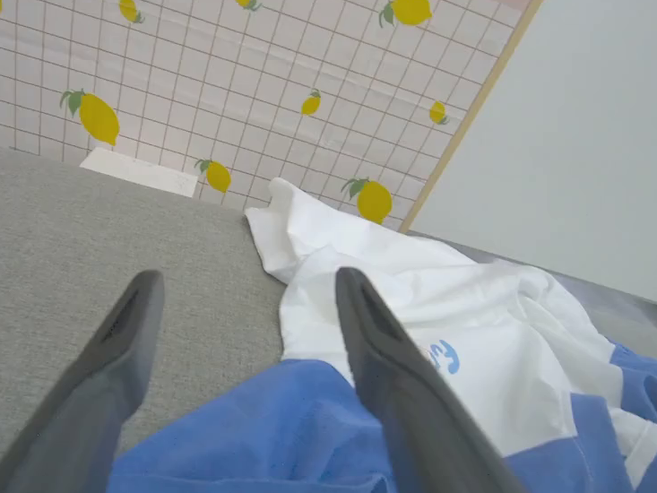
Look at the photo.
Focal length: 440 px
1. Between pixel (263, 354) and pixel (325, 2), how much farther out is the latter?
491 millimetres.
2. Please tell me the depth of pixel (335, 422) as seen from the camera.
232 millimetres.
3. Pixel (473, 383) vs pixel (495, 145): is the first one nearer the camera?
Yes.
